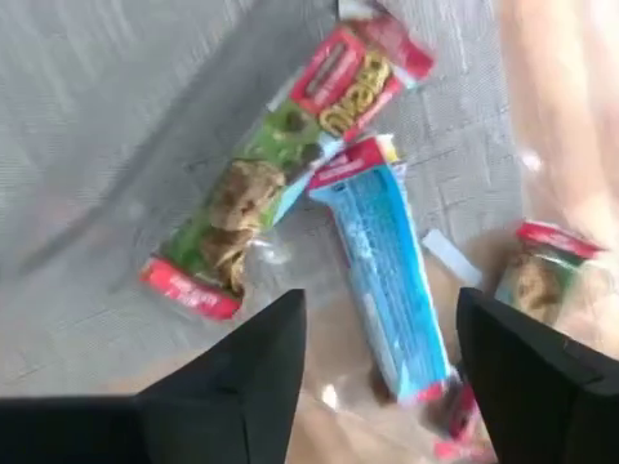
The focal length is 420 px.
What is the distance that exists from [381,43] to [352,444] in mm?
187

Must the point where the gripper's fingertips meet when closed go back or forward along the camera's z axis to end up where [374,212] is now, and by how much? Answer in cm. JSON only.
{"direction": "forward", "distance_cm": 4.9}

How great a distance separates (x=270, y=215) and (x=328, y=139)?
0.034 meters

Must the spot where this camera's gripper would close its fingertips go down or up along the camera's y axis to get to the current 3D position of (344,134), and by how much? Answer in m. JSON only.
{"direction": "up", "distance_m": 0.053}

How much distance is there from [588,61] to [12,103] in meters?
0.233

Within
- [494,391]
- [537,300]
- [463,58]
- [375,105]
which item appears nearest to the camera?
[494,391]

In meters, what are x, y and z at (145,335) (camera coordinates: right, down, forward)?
(-0.068, 0.043, 0.180)

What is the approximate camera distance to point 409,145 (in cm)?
17.5

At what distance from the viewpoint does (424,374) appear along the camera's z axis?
7.12 inches

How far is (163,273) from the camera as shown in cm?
15.5

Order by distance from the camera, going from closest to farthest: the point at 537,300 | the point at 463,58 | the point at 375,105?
1. the point at 375,105
2. the point at 463,58
3. the point at 537,300

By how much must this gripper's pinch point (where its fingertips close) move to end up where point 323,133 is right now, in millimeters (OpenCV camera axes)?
(-14, -53, 37)

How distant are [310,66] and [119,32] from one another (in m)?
0.067

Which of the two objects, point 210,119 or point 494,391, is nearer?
point 494,391

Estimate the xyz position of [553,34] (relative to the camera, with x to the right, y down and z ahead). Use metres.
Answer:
(0.107, -0.087, 0.175)

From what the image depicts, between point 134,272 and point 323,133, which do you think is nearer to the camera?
point 323,133

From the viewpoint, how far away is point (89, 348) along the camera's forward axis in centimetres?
17.7

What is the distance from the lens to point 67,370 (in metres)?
0.178

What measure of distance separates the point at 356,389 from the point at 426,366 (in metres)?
0.041

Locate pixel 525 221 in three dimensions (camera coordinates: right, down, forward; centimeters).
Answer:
(10.5, -0.5, 19.6)

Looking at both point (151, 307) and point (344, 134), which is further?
point (151, 307)

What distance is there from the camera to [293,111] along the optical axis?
14.4 centimetres

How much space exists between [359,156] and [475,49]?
73mm

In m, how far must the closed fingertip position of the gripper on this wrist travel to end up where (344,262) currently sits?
0.076

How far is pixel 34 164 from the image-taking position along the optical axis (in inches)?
6.10

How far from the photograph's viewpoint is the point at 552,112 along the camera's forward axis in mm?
184

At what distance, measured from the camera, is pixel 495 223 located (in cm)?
19.3
